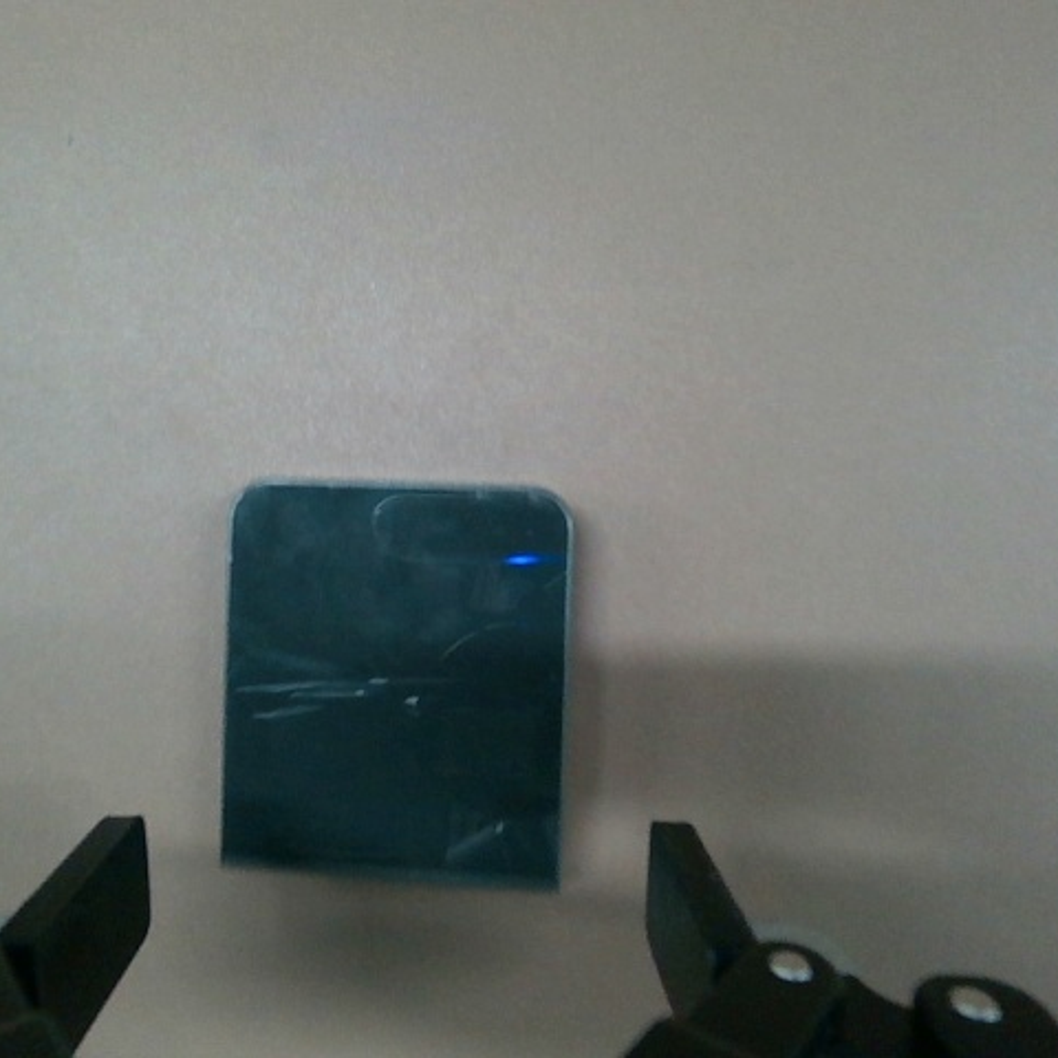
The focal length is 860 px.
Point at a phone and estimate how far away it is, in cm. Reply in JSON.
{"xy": [393, 684], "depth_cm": 18.0}
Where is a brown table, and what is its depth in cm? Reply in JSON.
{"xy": [459, 221], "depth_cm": 19.4}
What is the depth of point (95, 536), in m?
0.20
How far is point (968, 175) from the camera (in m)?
0.18
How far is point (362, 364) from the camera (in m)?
0.20
